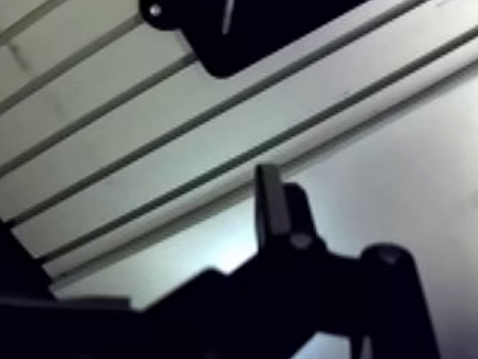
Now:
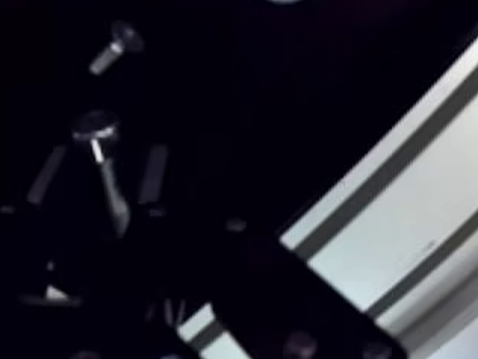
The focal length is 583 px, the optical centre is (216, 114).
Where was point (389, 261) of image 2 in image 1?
[326, 92]
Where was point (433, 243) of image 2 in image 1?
[348, 91]
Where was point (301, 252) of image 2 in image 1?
[289, 70]
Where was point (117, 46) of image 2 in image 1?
out of view
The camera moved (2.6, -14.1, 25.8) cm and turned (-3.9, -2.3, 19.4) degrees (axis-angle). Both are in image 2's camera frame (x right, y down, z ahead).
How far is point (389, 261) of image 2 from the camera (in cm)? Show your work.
In image 1: (326, 92)
Lens distortion: too large to triangulate
Estimated depth ~ 21.8 cm
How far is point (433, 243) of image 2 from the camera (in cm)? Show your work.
In image 1: (348, 91)
Lens distortion: too large to triangulate
Estimated depth ~ 21.6 cm
